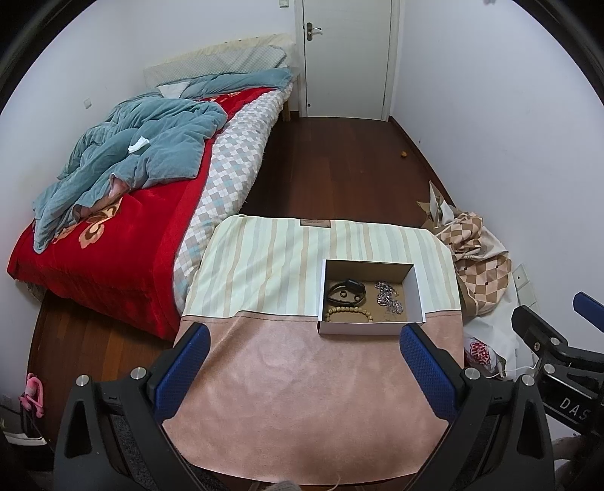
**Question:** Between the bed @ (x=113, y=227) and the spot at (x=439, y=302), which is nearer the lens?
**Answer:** the spot at (x=439, y=302)

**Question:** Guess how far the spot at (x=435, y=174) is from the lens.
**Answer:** approx. 1352 mm

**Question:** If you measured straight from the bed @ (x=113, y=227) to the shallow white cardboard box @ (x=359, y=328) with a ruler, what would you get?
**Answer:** approx. 708 mm

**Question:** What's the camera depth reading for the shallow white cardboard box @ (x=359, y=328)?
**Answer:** approx. 363 mm

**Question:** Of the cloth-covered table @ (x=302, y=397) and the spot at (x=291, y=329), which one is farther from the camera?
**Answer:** the spot at (x=291, y=329)

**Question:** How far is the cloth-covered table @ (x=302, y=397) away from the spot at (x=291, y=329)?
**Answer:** approx. 129 mm

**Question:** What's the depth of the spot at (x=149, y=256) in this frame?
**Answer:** approx. 450 mm

